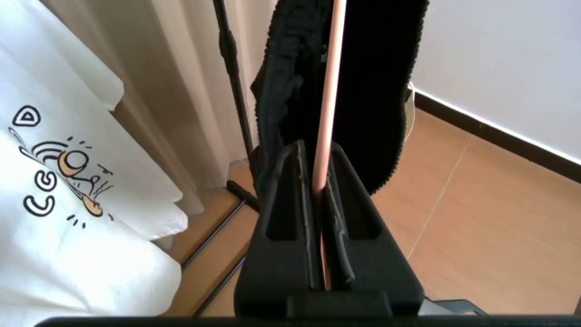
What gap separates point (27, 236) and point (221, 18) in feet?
1.435

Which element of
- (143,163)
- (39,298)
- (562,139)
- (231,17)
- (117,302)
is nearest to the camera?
(39,298)

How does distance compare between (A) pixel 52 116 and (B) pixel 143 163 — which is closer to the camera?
(A) pixel 52 116

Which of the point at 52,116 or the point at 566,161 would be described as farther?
the point at 566,161

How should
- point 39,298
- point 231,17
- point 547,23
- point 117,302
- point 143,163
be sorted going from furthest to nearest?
1. point 547,23
2. point 231,17
3. point 143,163
4. point 117,302
5. point 39,298

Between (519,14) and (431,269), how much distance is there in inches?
38.28

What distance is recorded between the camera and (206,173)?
117.7 cm

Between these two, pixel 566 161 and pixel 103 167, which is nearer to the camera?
pixel 103 167

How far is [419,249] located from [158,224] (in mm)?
957

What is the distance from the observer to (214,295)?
1067mm

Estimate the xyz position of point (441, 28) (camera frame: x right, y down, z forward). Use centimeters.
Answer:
(63.1, -56.3, 124.0)

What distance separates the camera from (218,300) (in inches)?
41.83

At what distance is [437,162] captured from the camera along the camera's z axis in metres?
1.387

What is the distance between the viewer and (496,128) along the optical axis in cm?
136.6

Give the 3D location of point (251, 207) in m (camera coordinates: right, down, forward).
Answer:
(-0.165, 0.190, 1.256)

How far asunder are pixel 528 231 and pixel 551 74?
2.011 ft

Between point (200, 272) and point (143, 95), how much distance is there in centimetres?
67.7

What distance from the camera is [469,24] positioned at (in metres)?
1.165

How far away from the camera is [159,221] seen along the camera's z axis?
0.765 meters

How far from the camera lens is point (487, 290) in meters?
1.080

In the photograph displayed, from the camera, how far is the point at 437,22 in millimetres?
1237

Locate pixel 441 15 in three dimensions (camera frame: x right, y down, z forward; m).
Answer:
(0.615, -0.601, 1.208)

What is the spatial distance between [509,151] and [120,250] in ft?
5.277
